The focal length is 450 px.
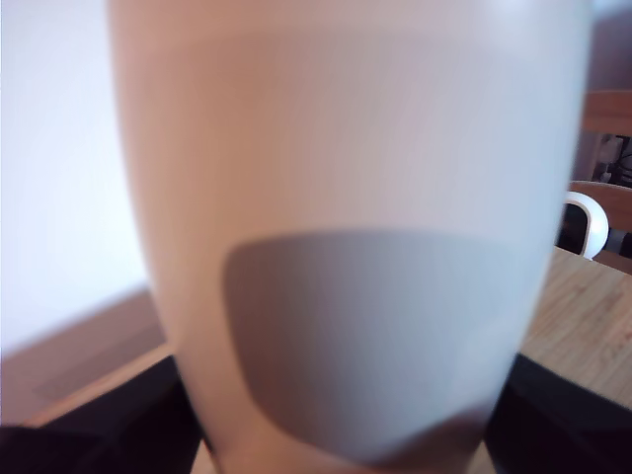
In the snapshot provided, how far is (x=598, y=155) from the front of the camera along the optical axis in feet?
4.030

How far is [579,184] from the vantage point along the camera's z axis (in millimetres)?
691

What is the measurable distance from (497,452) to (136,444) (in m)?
0.077

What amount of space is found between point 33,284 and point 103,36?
208mm

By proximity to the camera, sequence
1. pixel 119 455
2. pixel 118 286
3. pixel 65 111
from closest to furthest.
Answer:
pixel 119 455, pixel 65 111, pixel 118 286

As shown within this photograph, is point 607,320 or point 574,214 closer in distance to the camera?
point 607,320

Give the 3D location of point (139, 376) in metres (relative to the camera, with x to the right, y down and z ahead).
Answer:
(-0.042, 0.029, 0.101)

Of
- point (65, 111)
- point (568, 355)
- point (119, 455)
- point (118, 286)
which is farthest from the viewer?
point (118, 286)

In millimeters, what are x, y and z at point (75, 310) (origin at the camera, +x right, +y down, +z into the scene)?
(-227, 59, 406)

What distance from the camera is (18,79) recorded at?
311 millimetres

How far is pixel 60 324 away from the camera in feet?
1.320

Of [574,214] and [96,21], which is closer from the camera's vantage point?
[96,21]

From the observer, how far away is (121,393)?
93 millimetres

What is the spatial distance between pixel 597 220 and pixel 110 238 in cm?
48.9

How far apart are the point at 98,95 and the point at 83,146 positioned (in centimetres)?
4.2

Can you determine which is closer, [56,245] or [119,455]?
[119,455]

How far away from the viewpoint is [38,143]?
13.18 inches

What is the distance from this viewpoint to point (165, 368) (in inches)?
4.08

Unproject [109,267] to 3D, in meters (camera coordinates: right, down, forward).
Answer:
(-0.200, 0.019, 0.411)

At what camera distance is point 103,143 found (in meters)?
0.365

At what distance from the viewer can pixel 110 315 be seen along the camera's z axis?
1.415ft

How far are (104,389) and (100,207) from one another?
162 mm
